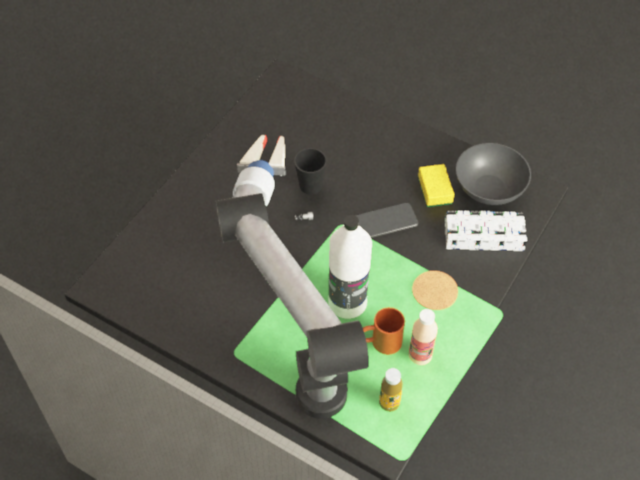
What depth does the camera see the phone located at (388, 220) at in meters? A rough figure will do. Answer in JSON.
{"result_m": 2.4}
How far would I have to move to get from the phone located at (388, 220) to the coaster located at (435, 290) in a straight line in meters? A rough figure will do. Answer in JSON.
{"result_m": 0.2}
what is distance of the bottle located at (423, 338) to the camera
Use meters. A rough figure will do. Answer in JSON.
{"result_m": 2.0}
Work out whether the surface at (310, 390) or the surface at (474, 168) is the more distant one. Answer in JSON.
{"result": "surface at (474, 168)"}
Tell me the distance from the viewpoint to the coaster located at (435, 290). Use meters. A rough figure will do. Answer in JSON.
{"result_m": 2.2}
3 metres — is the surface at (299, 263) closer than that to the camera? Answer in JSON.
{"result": true}
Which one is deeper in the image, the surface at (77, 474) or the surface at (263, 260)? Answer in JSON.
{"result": "surface at (77, 474)"}
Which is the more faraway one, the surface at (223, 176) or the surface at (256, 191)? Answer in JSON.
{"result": "surface at (223, 176)"}
